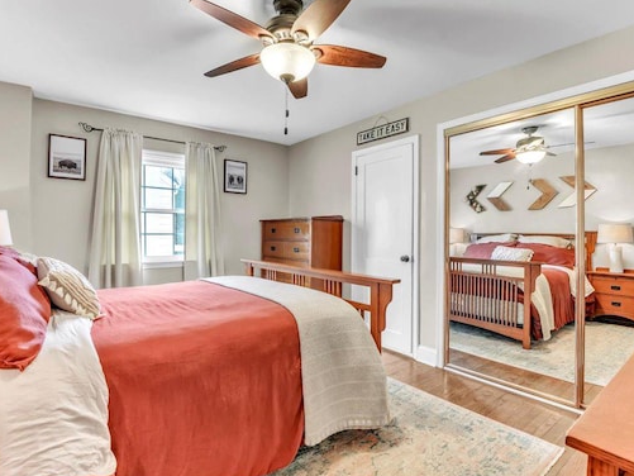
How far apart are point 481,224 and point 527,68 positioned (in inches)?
44.5

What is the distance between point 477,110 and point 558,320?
1658 millimetres

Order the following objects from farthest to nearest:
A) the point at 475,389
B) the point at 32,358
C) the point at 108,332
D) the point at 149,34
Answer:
the point at 475,389 > the point at 149,34 > the point at 108,332 > the point at 32,358

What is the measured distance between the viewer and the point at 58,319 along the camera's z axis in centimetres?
138

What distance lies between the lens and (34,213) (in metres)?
3.14

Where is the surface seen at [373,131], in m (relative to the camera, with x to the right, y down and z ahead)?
(0.56, -1.07, 3.65)

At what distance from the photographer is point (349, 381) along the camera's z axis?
5.95 ft

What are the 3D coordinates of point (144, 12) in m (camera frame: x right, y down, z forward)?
(-0.95, -1.24, 1.97)

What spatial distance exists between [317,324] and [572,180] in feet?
6.51

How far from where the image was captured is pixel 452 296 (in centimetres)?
305

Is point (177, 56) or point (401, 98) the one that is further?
point (401, 98)

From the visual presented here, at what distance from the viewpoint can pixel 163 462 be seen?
1270 millimetres

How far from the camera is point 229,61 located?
2.54 meters

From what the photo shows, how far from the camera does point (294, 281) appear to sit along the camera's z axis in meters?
2.93

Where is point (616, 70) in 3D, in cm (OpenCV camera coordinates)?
(177, -99, 224)

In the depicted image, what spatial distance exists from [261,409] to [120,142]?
314 cm

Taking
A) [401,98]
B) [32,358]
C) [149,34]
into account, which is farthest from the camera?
[401,98]

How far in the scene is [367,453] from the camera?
1776mm

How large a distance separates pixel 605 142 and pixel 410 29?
55.7 inches

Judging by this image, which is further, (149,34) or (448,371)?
(448,371)

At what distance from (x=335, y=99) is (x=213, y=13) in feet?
5.66

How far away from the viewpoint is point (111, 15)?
1996 mm

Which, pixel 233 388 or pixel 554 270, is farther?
pixel 554 270
